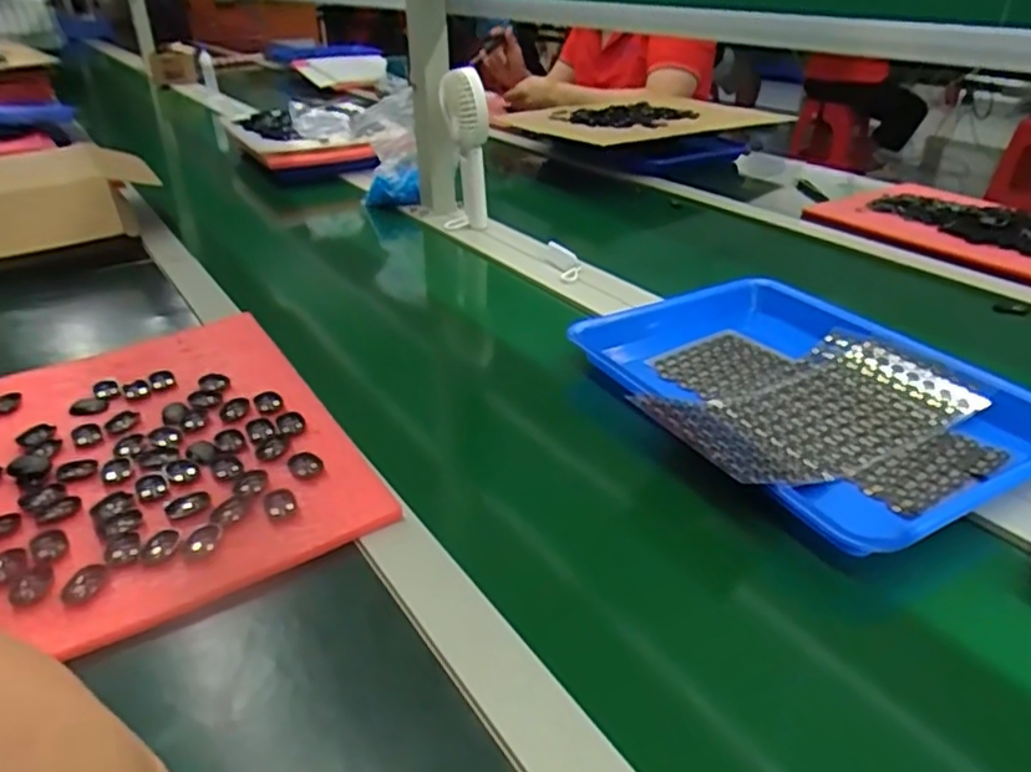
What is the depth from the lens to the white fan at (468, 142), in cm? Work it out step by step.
Edge pixels: (463, 67), (470, 228)
True size parallel to the image plane ≈ 20.9 cm
Size in the image = √((470 − 463)² + (228 − 67)²) = 161 px
Focal length ≈ 720 px
Distance = focal length × true size ÷ size in the image = 720 × 20.9 ÷ 161 = 93.5 cm
